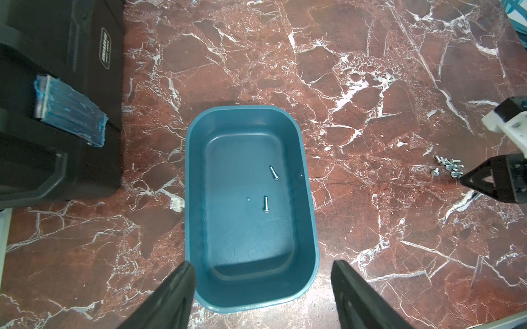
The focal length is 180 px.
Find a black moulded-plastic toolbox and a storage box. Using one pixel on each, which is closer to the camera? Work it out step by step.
Black moulded-plastic toolbox: pixel (57, 159), depth ≈ 17.9 cm
Storage box: pixel (251, 301), depth ≈ 21.9 cm
Comparison: 17.9 < 21.9
Closer: black moulded-plastic toolbox
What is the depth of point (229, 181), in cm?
30.4
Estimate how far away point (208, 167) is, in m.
0.303
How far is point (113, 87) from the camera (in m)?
0.291
